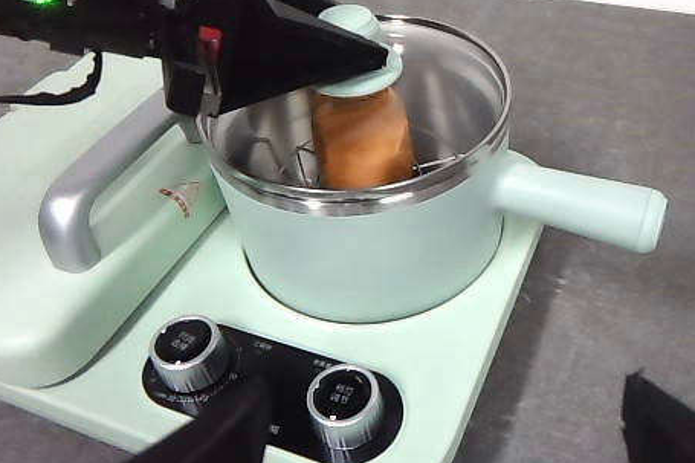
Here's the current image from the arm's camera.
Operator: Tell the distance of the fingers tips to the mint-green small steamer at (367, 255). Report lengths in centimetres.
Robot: The distance from the fingertips to the mint-green small steamer is 20.6 centimeters.
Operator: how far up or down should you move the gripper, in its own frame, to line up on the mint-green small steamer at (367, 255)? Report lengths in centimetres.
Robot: The up/down move of the end effector in its own frame that lines it up with the mint-green small steamer at (367, 255) is 5.5 centimeters down.
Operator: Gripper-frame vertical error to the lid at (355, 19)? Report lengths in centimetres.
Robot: In the gripper frame, the vertical correction needed to align with the lid at (355, 19) is 5.0 centimeters up.
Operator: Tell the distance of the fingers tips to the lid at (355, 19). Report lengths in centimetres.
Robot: The distance from the fingertips to the lid at (355, 19) is 24.2 centimeters.
